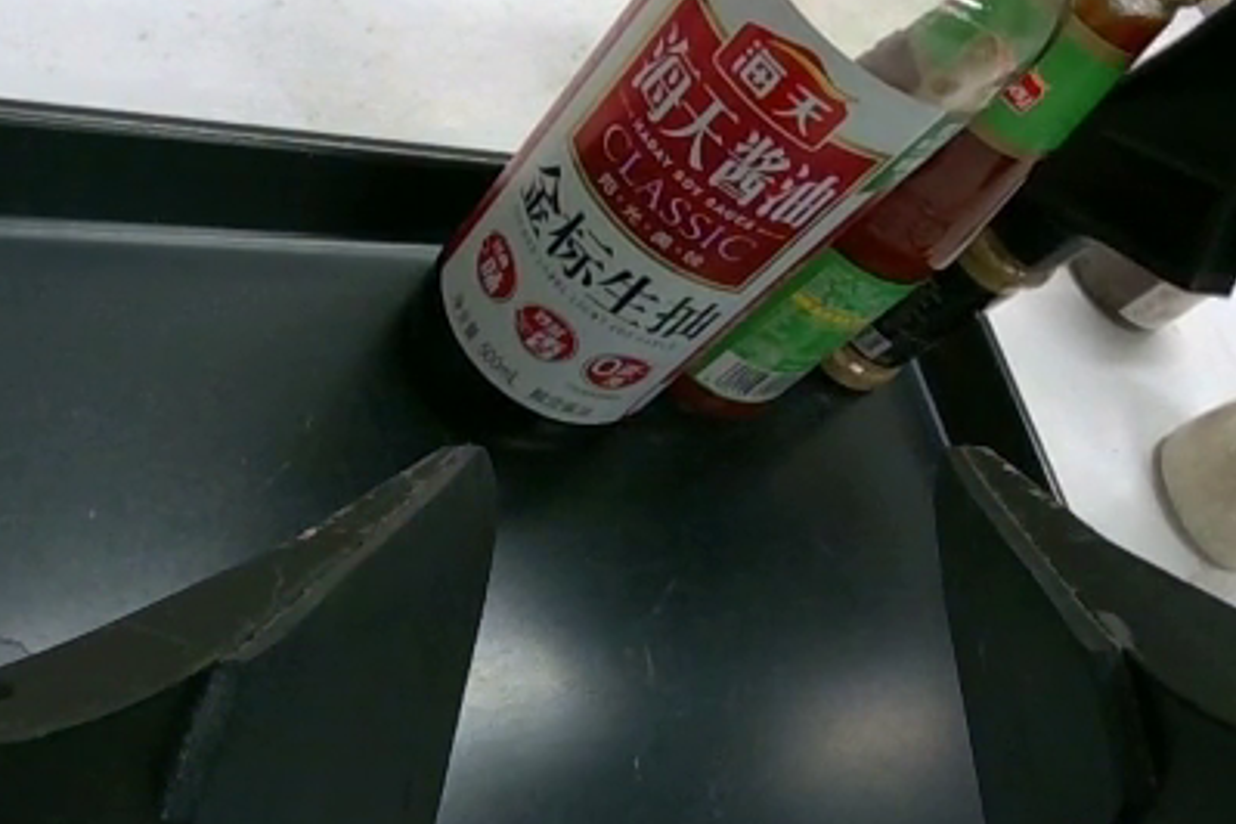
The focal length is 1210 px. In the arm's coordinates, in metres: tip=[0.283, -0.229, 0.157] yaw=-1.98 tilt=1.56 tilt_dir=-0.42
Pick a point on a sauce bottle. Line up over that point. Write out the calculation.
Sauce bottle: pixel (714, 106)
Spot straight below the gripper: (316, 789)
Offset right in the image ~ 0.007 m
Offset up in the image ~ 0.086 m
Image right, in the arm's axes = (cos(yaw), sin(yaw)) = (cos(-1.98), sin(-1.98)) = (-0.398, -0.917)
Image up, in the arm's axes = (-sin(yaw), cos(yaw)) = (0.917, -0.398)
Move = offset right * image right + offset up * image up = 0.007 * (-0.398, -0.917) + 0.086 * (0.917, -0.398) = (0.076, -0.041) m
Goal = tip + move = (0.283, -0.229) + (0.076, -0.041) = (0.359, -0.270) m
Length of the move = sqrt(0.076**2 + (-0.041)**2) = 0.086 m
Lined up already (within 0.02 m)? 0.086 >= 0.02, so no
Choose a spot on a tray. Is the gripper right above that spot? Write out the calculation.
Tray: pixel (63, 419)
Spot straight below the gripper: (316, 789)
Offset right in the image ~ -0.068 m
Offset up in the image ~ 0.062 m
Image right, in the arm's axes = (cos(yaw), sin(yaw)) = (cos(-1.98), sin(-1.98)) = (-0.398, -0.917)
Image up, in the arm's axes = (-sin(yaw), cos(yaw)) = (0.917, -0.398)
Move = offset right * image right + offset up * image up = -0.068 * (-0.398, -0.917) + 0.062 * (0.917, -0.398) = (0.084, 0.038) m
Goal = tip + move = (0.283, -0.229) + (0.084, 0.038) = (0.367, -0.191) m
Length of the move = sqrt(0.084**2 + 0.038**2) = 0.092 m
Lined up (within 0.02 m)? 0.092 >= 0.02, so no
